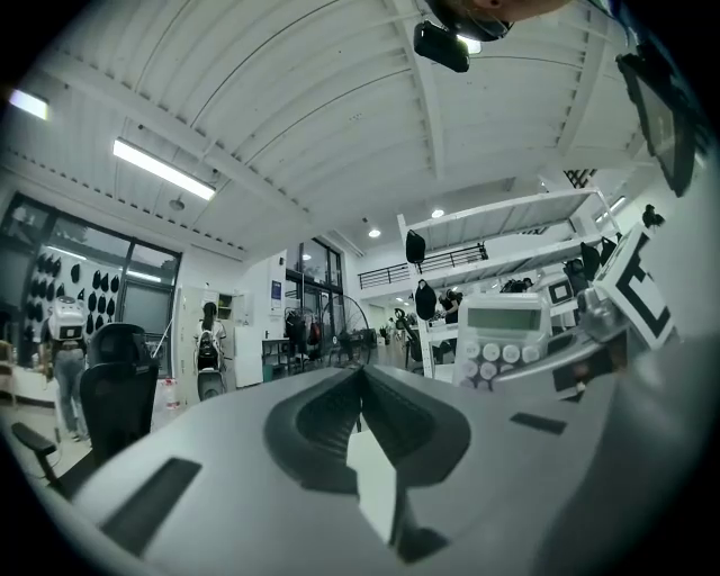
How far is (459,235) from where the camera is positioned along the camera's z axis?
1493 millimetres

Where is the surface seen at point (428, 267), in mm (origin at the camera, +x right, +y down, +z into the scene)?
(2896, -790, 7000)

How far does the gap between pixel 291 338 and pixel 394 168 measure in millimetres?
3923

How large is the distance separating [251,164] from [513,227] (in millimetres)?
2855

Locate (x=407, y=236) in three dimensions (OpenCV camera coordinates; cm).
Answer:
(35.1, -36.5, 121.8)

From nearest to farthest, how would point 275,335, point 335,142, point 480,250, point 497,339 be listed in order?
point 497,339 → point 335,142 → point 275,335 → point 480,250

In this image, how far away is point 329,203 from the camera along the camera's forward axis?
89.54 inches

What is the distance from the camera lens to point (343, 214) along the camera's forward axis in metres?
2.26

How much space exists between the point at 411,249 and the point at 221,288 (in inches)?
130.16

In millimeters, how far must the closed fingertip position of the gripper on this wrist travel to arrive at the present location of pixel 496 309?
137

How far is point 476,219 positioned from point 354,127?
1401 mm

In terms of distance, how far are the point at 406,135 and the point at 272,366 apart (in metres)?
4.02

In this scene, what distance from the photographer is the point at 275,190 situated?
182.7cm

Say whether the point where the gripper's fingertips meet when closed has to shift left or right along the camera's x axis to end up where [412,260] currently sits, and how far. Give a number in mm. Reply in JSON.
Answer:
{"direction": "right", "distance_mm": 364}

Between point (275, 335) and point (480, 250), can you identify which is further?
point (480, 250)

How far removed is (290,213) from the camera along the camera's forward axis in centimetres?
210.8

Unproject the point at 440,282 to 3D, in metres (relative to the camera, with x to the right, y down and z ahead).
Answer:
(0.679, -0.022, 1.369)

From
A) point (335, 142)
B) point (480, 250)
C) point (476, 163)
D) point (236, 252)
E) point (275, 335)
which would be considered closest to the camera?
point (335, 142)

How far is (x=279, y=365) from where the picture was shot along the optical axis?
333.2 cm

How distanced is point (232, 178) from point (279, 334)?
128.31 inches

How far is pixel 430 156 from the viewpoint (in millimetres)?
1623

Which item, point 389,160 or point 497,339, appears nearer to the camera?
point 497,339

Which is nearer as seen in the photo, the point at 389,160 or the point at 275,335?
the point at 389,160

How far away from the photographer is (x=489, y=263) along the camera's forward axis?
0.98m

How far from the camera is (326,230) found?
2.54 meters

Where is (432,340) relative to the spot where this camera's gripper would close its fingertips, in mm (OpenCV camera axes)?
(467, 310, 935)

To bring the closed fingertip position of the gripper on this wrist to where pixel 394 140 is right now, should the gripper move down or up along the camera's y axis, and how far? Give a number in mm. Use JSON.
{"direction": "up", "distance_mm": 1564}
